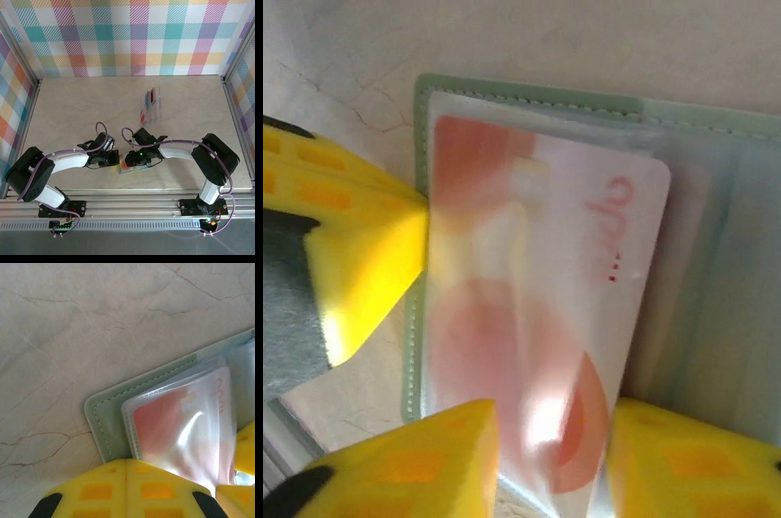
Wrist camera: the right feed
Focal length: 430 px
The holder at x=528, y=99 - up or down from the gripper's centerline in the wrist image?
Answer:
up
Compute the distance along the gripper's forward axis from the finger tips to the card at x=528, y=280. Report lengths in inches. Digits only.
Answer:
0.5
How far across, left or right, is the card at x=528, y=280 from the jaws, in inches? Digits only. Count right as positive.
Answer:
-0.2
